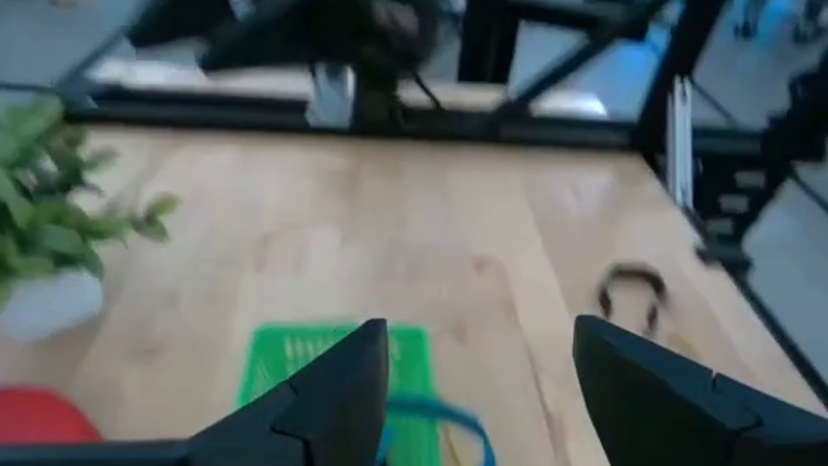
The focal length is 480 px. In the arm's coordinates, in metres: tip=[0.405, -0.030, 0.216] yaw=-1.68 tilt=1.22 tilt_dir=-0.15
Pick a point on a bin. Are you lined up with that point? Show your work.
Bin: pixel (279, 364)
Spot straight below the gripper: below the image
Error right in the image: about -0.093 m
Error up in the image: about 0.122 m
Image right, in the arm's axes = (cos(yaw), sin(yaw)) = (cos(-1.68), sin(-1.68)) = (-0.109, -0.994)
Image up, in the arm's axes = (-sin(yaw), cos(yaw)) = (0.994, -0.109)
Move = error right * image right + error up * image up = -0.093 * (-0.109, -0.994) + 0.122 * (0.994, -0.109) = (0.131, 0.079) m
Goal = tip + move = (0.405, -0.030) + (0.131, 0.079) = (0.536, 0.049) m
Length of the move = sqrt(0.131^2 + 0.079^2) = 0.153 m
Lined up (within 0.02 m)? 0.153 >= 0.02, so no
